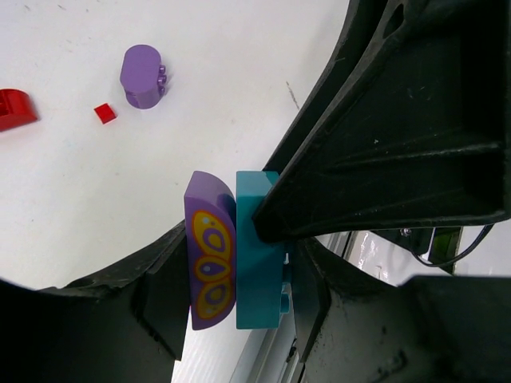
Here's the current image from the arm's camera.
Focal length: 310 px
Relative to the gripper, the lego seen at (210, 205) is on the left.
Measured sideways from the fingers, the position of the small teal brick seen at (261, 299) is 0.009 m to the right.
